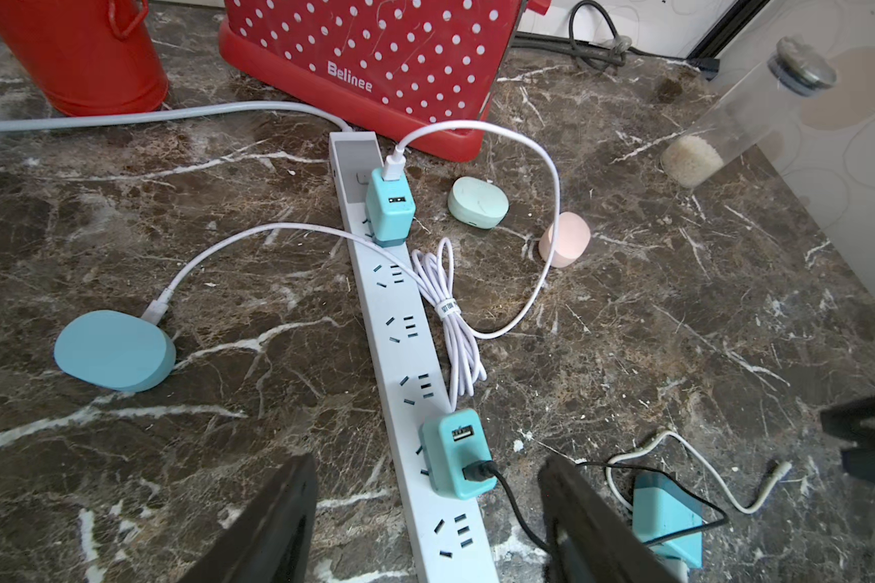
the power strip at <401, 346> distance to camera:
10 inches
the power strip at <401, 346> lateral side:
Left
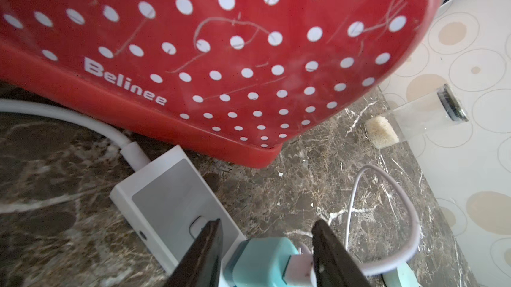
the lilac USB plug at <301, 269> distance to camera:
4 inches
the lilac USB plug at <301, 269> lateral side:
Right
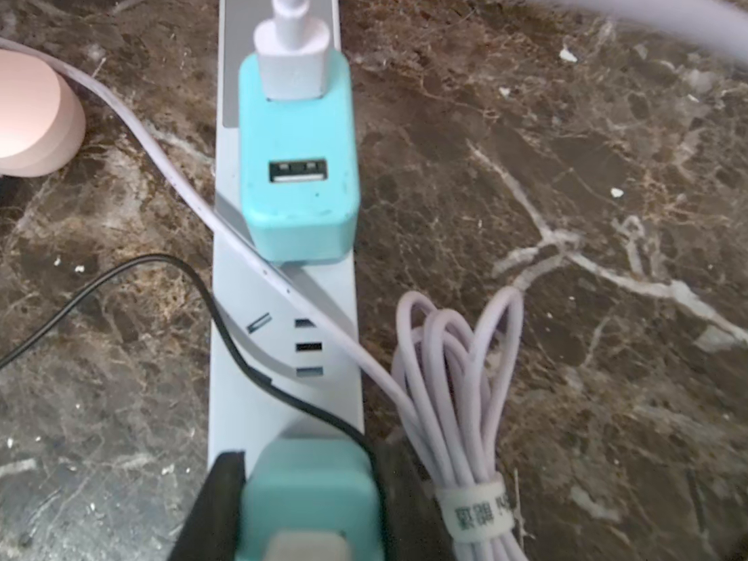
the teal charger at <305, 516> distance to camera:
3 inches
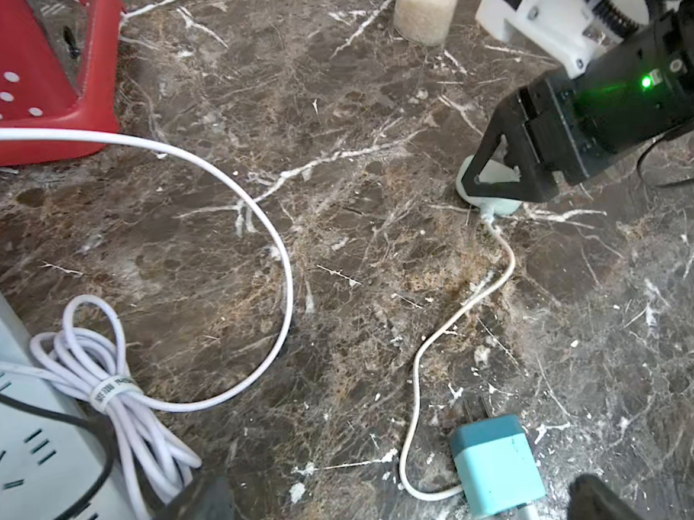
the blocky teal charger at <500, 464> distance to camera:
9 inches
